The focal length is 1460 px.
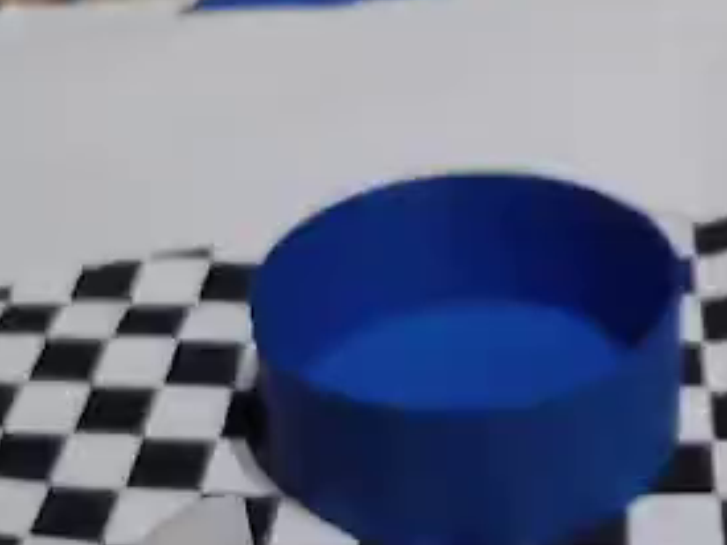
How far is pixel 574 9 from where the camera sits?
0.551m

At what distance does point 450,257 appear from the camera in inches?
15.16

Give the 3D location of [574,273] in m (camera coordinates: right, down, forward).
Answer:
(0.055, 0.000, 0.377)

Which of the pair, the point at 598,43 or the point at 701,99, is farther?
the point at 598,43

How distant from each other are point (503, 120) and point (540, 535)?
20.3cm

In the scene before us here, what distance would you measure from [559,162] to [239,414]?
146 millimetres

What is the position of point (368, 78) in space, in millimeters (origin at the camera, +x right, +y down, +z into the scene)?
(1, -70, 519)

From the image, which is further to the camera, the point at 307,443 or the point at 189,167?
the point at 189,167

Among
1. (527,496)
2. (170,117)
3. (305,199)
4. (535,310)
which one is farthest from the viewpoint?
(170,117)

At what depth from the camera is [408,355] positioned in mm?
377

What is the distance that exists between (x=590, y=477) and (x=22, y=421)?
0.504 ft

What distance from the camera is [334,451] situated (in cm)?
30.8

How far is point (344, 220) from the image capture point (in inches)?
14.53

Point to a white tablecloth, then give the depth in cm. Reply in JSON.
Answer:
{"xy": [532, 93], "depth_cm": 49.3}

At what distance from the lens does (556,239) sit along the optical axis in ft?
1.227

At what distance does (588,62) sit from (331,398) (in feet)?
0.822

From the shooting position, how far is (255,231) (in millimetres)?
436

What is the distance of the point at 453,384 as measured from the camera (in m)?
0.365
